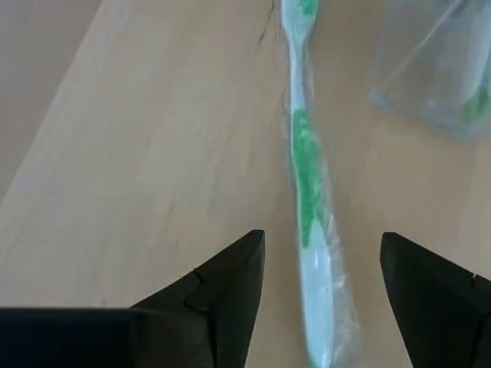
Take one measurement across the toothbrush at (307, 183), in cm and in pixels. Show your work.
Physical size ≈ 1.3 cm
Edge pixels: (295, 184), (324, 182)
Size in the image = √((324 - 295)² + (184 - 182)²) = 29 px
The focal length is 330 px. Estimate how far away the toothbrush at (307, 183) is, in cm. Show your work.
Depth = focal length × physical size / size in the image = 330 × 1.3 / 29 = 14.8 cm
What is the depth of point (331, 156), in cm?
15.4
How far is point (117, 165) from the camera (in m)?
0.146
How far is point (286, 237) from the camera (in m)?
0.149
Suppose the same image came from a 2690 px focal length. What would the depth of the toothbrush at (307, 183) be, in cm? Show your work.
Depth = focal length × physical size / size in the image = 2690 × 1.3 / 29 = 120.6 cm
